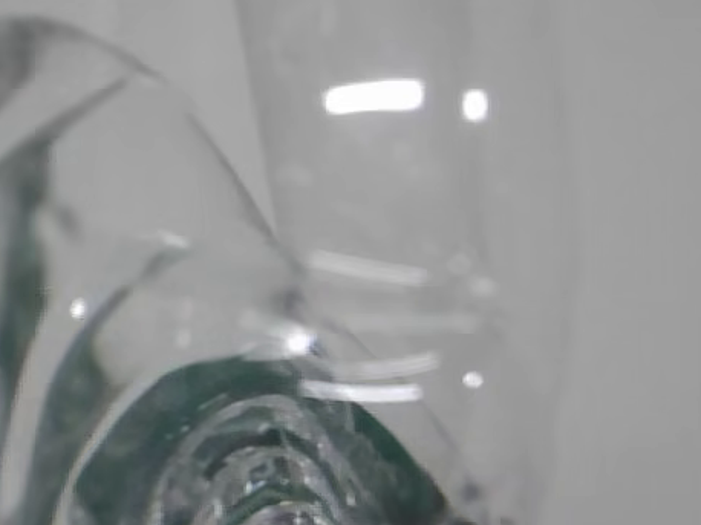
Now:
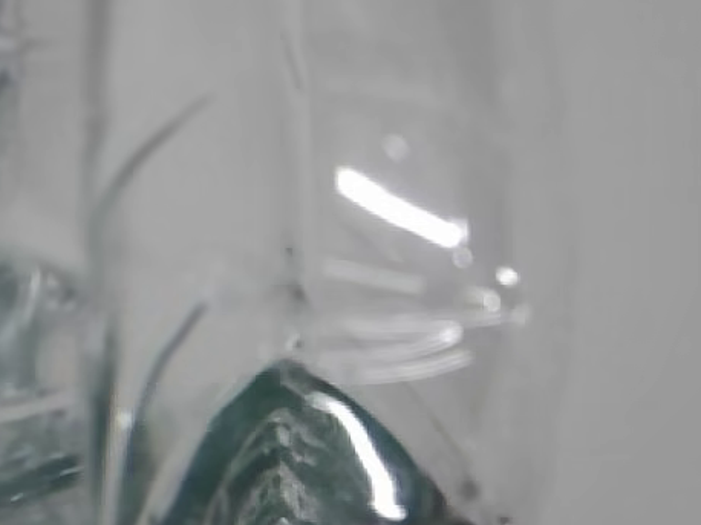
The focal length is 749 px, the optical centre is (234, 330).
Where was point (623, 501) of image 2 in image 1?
out of view
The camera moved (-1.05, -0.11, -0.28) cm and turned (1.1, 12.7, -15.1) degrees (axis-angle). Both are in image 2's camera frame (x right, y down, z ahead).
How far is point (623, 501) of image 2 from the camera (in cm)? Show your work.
Match in image 1: out of view, so can't triangulate
Depth by eye ~ 31.9 cm
